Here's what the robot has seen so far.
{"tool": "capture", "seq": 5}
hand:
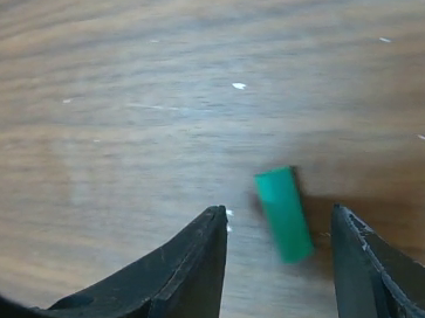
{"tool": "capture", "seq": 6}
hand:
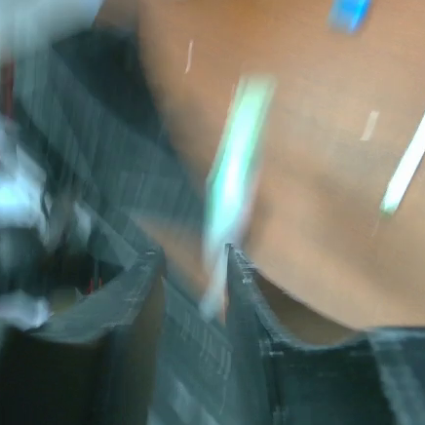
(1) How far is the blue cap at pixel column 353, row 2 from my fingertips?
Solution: 33.7 cm
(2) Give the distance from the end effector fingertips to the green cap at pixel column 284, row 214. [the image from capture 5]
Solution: 0.6 cm
